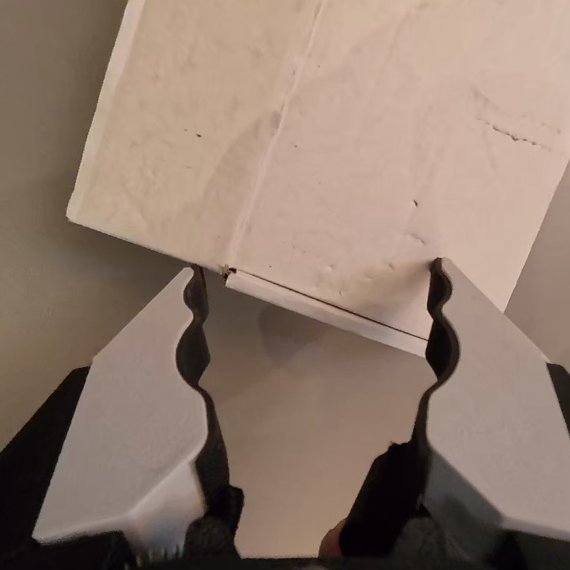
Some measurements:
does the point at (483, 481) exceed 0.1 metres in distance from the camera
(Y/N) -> N.
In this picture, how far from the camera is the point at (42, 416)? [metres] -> Roughly 0.079 metres from the viewpoint.
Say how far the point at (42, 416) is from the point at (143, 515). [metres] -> Estimated: 0.031 metres.
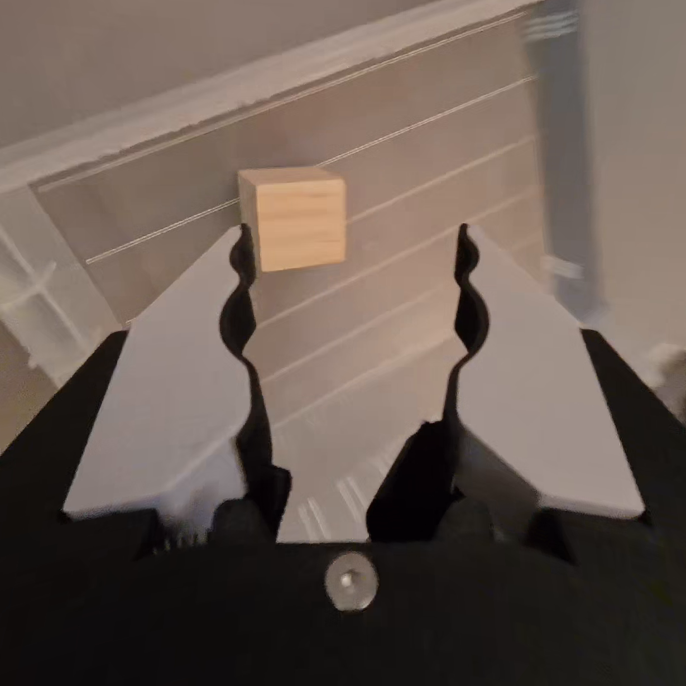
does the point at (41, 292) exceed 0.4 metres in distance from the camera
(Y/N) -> N.
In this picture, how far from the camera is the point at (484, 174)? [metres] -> Roughly 0.262 metres from the viewpoint.
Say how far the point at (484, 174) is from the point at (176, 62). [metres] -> Estimated: 0.181 metres.
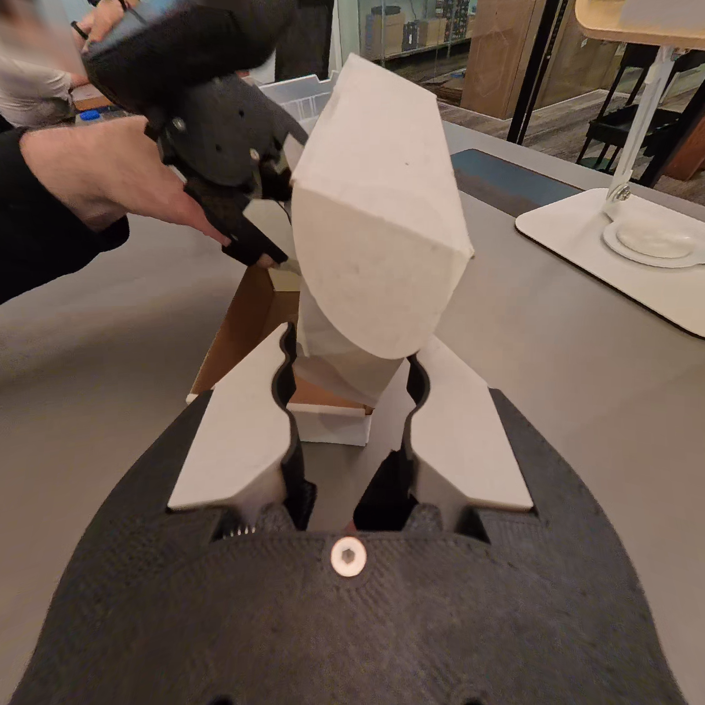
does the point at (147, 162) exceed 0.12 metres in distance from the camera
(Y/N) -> Y.
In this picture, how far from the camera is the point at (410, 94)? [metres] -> Roughly 0.097 metres from the viewpoint.
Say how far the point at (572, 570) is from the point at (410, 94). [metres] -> Estimated: 0.133 metres.
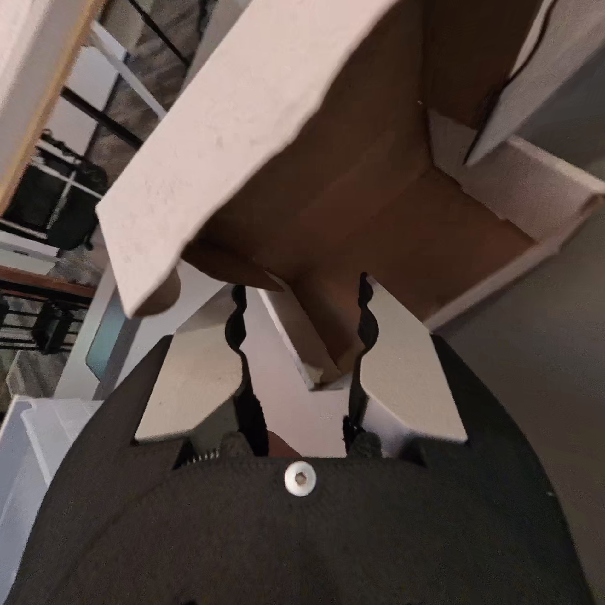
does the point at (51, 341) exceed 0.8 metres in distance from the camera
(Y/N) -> Y.
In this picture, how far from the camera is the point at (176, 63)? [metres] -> Roughly 2.567 metres from the viewpoint.
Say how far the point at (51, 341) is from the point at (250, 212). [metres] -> Estimated: 1.944 metres.
